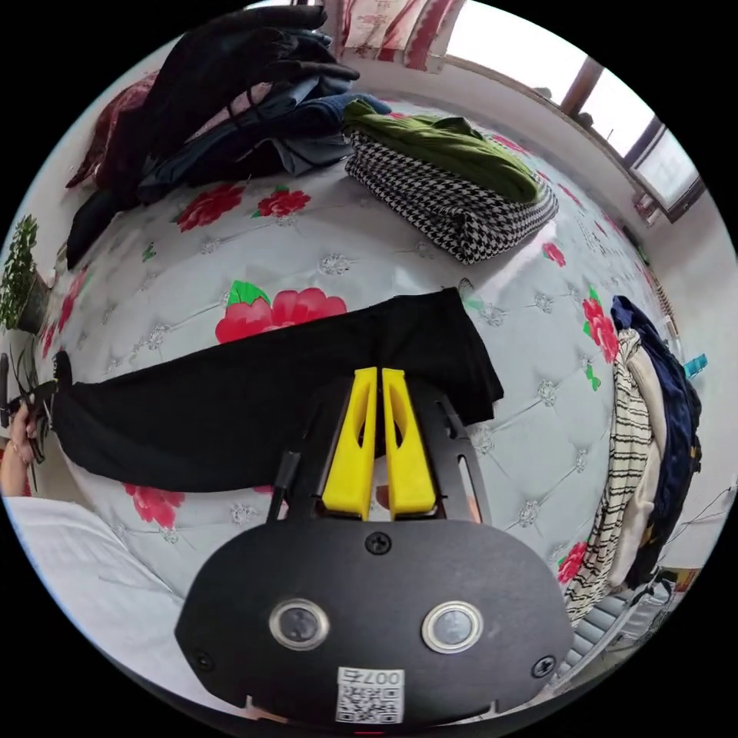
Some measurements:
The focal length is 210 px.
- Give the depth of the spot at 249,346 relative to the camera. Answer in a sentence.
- The range from the camera to the spot at 249,346 is 23.7 cm.
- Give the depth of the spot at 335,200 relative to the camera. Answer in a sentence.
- The range from the camera to the spot at 335,200 is 32.8 cm.
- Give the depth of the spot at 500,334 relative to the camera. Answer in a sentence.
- The range from the camera to the spot at 500,334 is 28.5 cm.
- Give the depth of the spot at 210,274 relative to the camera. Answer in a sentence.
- The range from the camera to the spot at 210,274 is 27.3 cm.
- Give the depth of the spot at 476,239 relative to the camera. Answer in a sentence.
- The range from the camera to the spot at 476,239 is 24.1 cm.
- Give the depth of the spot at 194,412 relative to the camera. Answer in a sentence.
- The range from the camera to the spot at 194,412 is 21.3 cm.
